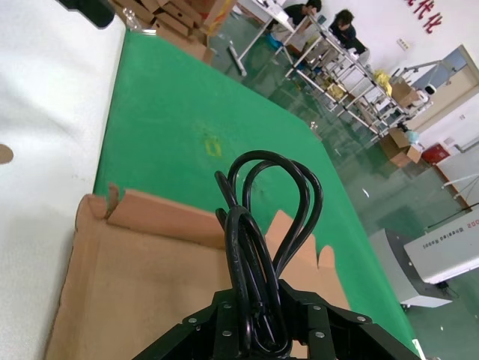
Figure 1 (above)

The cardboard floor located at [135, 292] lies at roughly 28 cm from the camera.
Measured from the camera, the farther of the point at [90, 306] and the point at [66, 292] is the point at [90, 306].
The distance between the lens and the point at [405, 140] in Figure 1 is 482 cm.
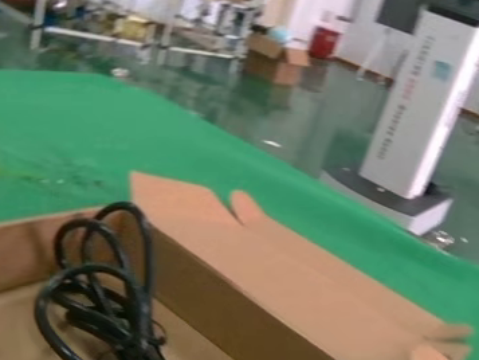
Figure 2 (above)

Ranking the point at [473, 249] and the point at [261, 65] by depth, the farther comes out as the point at [261, 65].
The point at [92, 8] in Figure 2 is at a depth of 488 cm.
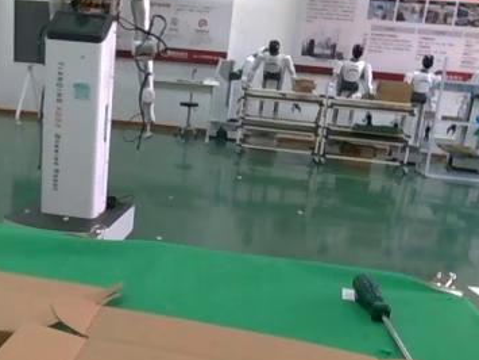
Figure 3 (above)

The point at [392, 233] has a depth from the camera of 397 cm.
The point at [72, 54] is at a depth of 242 cm.
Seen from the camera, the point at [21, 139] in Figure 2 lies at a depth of 64 cm.
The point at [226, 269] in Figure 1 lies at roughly 37 cm from the camera.
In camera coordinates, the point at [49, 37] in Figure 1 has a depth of 42 cm.
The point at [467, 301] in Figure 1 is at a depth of 319 cm.
